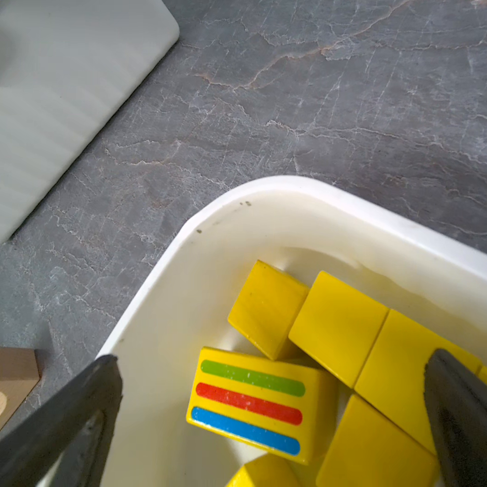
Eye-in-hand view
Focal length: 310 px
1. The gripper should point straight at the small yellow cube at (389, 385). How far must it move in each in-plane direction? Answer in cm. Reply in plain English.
To face the small yellow cube at (389, 385) head-on, the hand should translate 4.2 centimeters to the right and 1.3 centimeters down.
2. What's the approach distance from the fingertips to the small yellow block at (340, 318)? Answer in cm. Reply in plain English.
Along the gripper's pointing direction, the small yellow block at (340, 318) lies ahead of the fingertips by 2.9 centimeters.
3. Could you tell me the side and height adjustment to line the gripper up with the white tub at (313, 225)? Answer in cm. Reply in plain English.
To center the white tub at (313, 225) on the tool axis, the gripper moves 1.8 centimeters to the right and 2.3 centimeters up.
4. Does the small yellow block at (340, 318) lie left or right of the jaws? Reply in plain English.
In this image, the small yellow block at (340, 318) sits on the gripper's right.
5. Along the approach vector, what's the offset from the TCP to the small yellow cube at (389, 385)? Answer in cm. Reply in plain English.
Projected onto the approach axis, the distance from the fingertips to the small yellow cube at (389, 385) comes to 0.7 centimeters.
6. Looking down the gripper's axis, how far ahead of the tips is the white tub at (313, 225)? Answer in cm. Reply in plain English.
To be level with the white tub at (313, 225), the gripper must still advance 4.8 centimeters.
